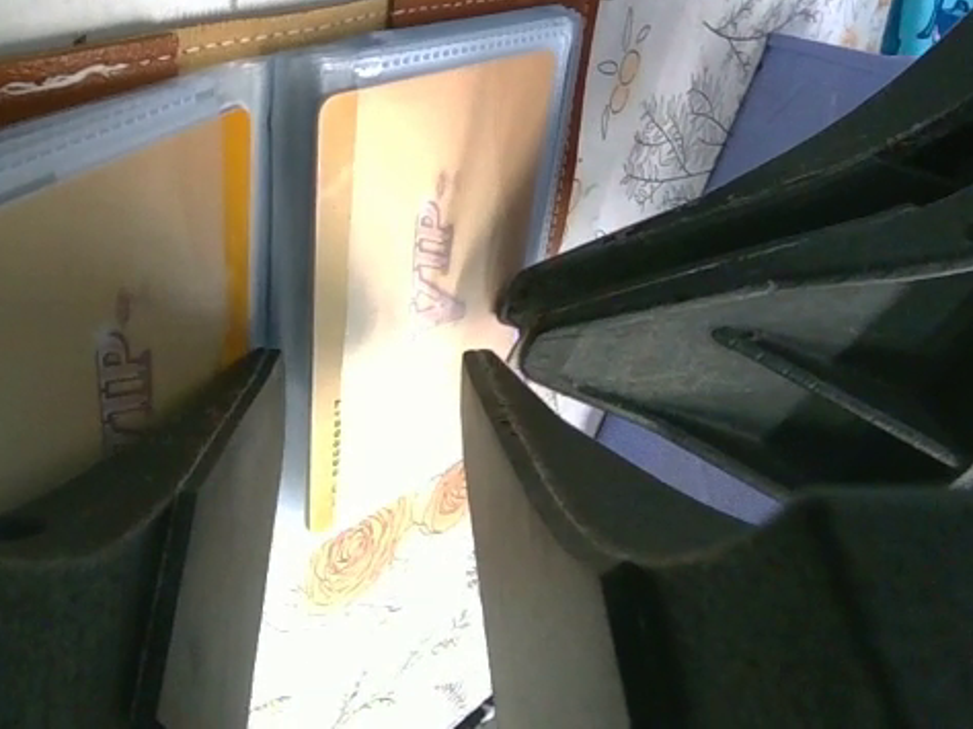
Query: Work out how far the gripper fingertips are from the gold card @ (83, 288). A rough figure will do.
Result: Something like 0.05 m.
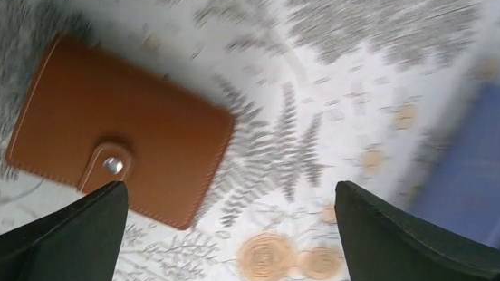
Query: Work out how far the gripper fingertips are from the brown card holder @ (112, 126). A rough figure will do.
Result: Something like 0.08 m.
